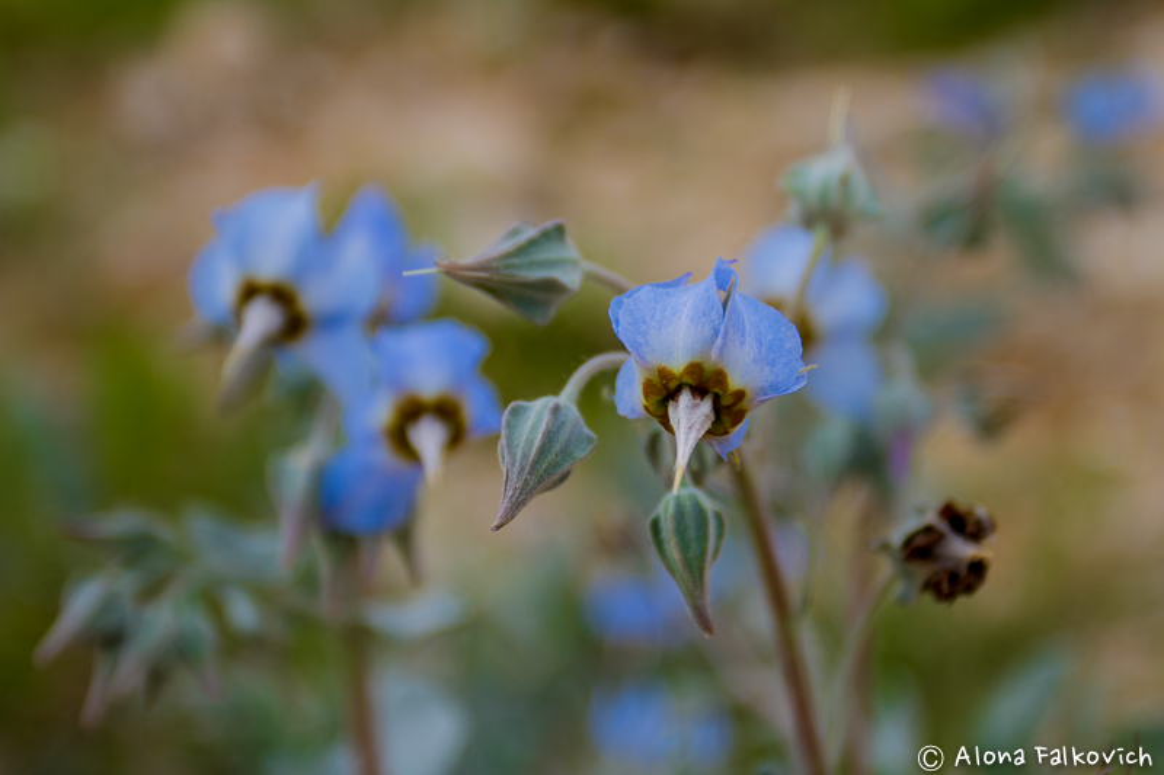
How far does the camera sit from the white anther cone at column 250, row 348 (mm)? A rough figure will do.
165mm

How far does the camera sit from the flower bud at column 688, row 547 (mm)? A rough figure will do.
136mm

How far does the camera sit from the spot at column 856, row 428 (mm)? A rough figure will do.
183mm

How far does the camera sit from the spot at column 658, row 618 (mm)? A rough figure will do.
241mm

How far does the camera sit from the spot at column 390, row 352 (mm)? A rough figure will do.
160mm

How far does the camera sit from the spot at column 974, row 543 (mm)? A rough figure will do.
147mm

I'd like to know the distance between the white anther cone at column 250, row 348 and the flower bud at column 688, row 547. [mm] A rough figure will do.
53mm

